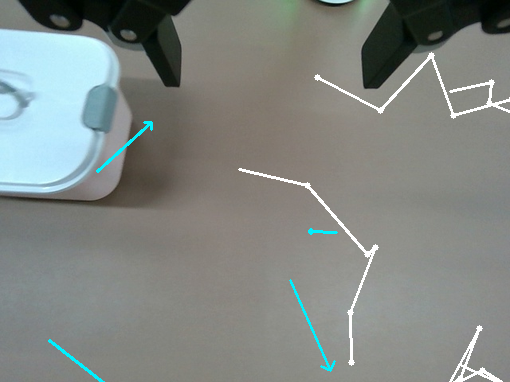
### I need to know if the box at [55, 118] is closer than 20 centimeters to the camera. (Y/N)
N.

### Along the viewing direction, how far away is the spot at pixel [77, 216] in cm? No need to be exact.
52 centimeters.

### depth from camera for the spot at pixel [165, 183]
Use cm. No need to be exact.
54 centimeters.

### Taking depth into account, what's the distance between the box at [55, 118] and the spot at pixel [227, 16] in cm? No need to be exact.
43 centimeters.

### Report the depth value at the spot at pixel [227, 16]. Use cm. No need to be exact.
65 centimeters.

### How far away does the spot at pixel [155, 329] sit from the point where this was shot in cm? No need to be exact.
47 centimeters.

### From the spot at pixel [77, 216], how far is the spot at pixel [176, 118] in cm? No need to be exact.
24 centimeters.

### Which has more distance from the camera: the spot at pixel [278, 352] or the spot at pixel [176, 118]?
The spot at pixel [176, 118].

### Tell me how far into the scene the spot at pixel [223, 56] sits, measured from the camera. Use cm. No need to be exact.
62 centimeters.

